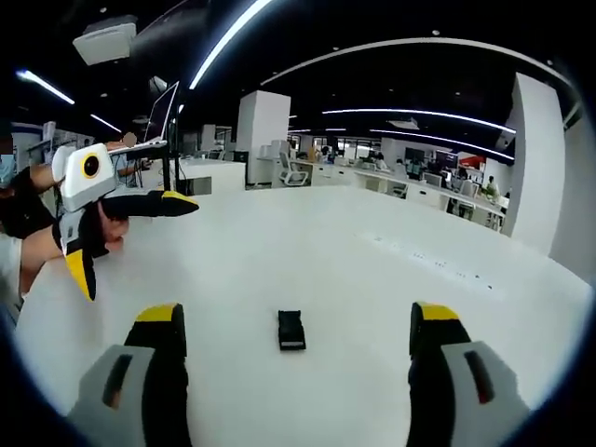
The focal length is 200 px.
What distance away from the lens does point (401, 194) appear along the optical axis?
2.601 meters

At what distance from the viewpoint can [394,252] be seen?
0.284 metres

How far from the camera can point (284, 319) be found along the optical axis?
138 millimetres

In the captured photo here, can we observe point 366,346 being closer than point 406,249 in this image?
Yes

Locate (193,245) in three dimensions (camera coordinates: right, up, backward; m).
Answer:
(-0.153, -0.032, -0.260)

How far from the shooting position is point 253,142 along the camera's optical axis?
158.25 inches

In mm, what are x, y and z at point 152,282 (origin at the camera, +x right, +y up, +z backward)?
(-161, -65, -167)

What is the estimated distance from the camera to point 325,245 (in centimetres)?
29.6

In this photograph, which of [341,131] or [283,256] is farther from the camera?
[341,131]

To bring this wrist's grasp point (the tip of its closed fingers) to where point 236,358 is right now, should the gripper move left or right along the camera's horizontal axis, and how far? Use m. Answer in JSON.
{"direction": "left", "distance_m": 0.055}

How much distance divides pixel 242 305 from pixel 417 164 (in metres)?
5.190

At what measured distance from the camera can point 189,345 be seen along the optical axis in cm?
11.2

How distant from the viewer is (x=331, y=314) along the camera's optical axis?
16.2 centimetres

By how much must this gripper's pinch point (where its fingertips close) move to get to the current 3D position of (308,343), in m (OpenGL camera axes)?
(-0.003, -0.036, -0.003)

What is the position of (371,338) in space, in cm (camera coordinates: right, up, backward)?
(6.0, -9.4, -13.3)

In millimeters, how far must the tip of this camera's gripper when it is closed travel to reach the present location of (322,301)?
56

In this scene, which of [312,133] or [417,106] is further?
[312,133]

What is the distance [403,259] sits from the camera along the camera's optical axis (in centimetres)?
26.3

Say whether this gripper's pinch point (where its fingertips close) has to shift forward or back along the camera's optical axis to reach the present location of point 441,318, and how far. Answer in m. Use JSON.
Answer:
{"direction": "back", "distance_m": 0.057}

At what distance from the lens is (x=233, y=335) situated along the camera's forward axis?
5.19 inches

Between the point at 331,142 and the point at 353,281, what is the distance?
5274 millimetres

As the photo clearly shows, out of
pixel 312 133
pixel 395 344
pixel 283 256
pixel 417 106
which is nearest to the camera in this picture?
pixel 395 344

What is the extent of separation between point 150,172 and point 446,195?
9.453 feet

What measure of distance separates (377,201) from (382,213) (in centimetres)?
18.1

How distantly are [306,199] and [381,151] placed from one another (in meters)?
4.871

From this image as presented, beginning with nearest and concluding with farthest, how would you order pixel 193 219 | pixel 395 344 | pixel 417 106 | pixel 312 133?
pixel 395 344
pixel 193 219
pixel 417 106
pixel 312 133

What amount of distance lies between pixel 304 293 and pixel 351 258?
0.102 meters
